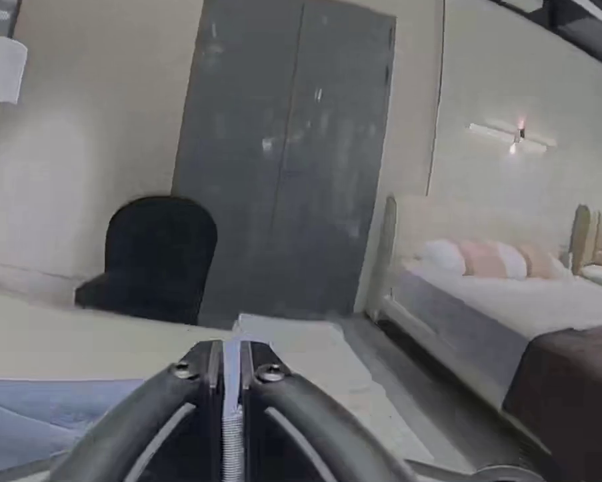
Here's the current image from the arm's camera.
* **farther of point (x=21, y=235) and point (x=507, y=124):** point (x=507, y=124)
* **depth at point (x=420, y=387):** 187cm
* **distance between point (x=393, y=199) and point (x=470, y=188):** 77cm
